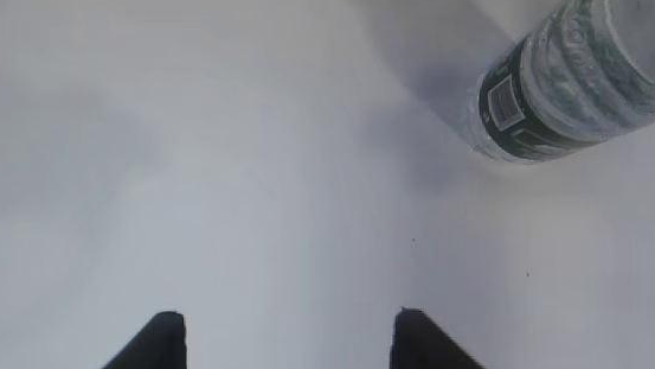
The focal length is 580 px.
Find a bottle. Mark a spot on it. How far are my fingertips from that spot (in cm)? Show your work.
Where the fingertips would meet: at (288, 354), depth ≈ 12.0 cm
Bottle: at (573, 88), depth ≈ 22.4 cm
Forward = object depth - fingertip depth = 22.4 - 12.0 = 10.4 cm
Right of the fingertips ≈ 11.0 cm
Down from the fingertips ≈ -7.4 cm
Total distance = √(forward² + right² + down²) = √(10.4² + 11.0² + (-7.4)²) = 16.8 cm
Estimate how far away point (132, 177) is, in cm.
32.5
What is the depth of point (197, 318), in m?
0.32
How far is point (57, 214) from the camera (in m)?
0.32
